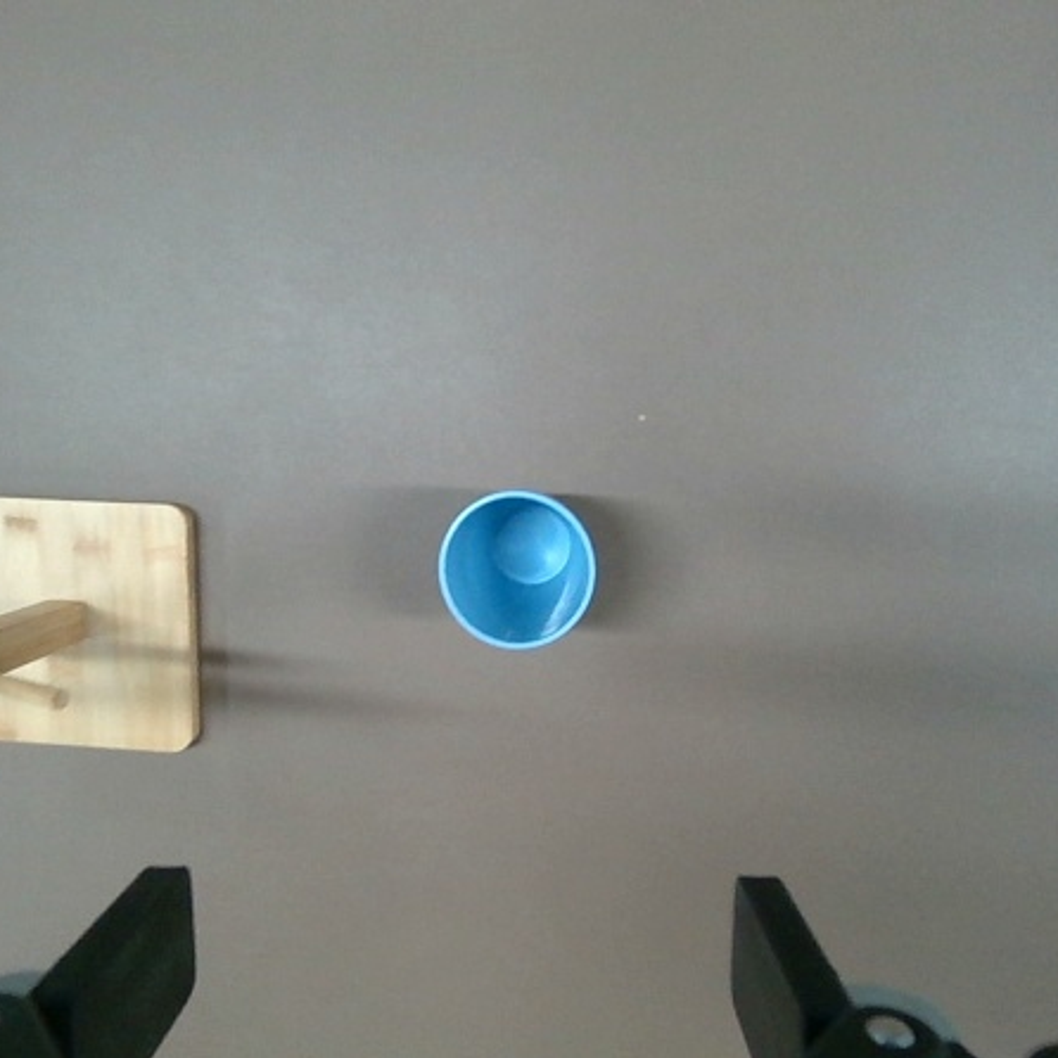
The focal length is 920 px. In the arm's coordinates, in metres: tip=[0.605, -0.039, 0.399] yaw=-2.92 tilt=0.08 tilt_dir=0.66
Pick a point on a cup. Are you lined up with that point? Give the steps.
Cup: at (515, 572)
Spot straight below the gripper: (550, 619)
Gap right in the picture ≈ -0.024 m
Gap up in the picture ≈ 0.017 m
Picture right, in the arm's axes = (cos(yaw), sin(yaw)) = (cos(-2.92), sin(-2.92)) = (-0.976, -0.220)
Picture up, in the arm's axes = (-sin(yaw), cos(yaw)) = (0.220, -0.976)
Move = gap right × picture right + gap up × picture up = -0.024 × (-0.976, -0.220) + 0.017 × (0.220, -0.976) = (0.027, -0.011) m
New position = tip + move = (0.605, -0.039) + (0.027, -0.011) = (0.632, -0.050) m
Length of the move = √(0.027² + (-0.011)²) = 0.029 m
Lined up (within 0.02 m)? 0.029 ≥ 0.02, so no
